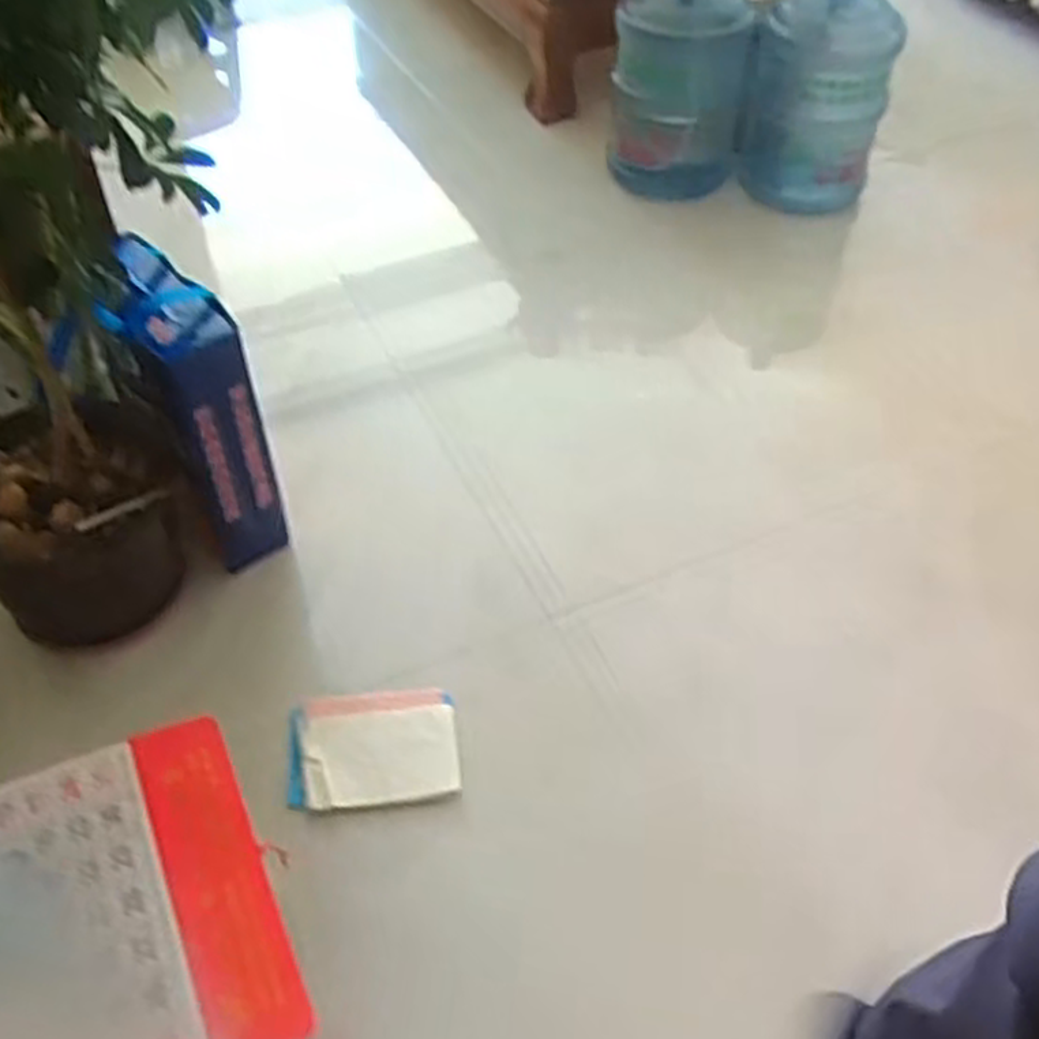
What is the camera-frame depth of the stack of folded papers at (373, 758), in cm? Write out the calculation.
Opposite edges: (289, 758), (458, 743)
True span across the line of sight ≈ 21.2 cm
Apparent span = √((458 - 289)² + (758 - 743)²) = 170 px
Focal length ≈ 1080 px
Distance = focal length × true span / apparent span = 1080 × 21.2 / 170 = 134.7 cm
